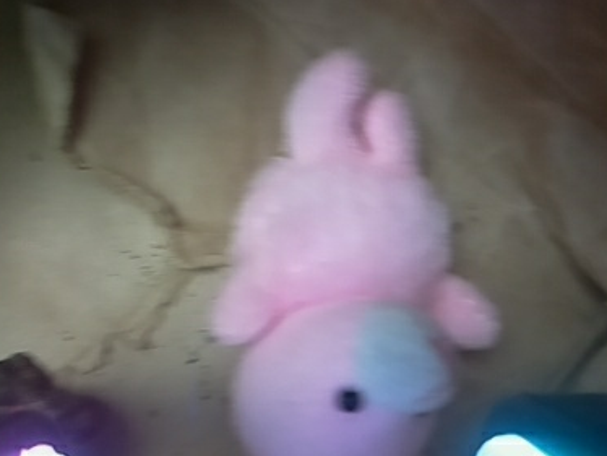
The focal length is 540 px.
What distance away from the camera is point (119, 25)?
0.130 meters

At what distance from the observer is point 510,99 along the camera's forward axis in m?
0.123

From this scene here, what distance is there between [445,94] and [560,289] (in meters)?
0.052

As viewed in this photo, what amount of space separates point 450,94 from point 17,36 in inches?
4.23

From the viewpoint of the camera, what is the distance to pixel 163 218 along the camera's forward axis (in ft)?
0.422

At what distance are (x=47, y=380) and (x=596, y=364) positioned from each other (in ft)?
0.418

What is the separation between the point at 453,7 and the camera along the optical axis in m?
0.119

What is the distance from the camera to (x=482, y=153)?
12.7 centimetres

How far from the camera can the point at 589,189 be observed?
0.119 metres

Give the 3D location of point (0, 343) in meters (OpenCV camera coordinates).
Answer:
(-0.074, 0.028, 0.124)

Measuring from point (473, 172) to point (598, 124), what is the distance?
2.7 centimetres

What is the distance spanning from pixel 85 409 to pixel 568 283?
0.384ft

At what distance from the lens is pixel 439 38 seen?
12.3cm

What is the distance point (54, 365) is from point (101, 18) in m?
0.086

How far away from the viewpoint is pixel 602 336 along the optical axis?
12.3cm

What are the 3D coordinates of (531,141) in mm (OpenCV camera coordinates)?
(51, -19, 123)

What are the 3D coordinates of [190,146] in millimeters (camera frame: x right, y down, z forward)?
(-27, -20, 130)

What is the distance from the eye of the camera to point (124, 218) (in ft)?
0.422
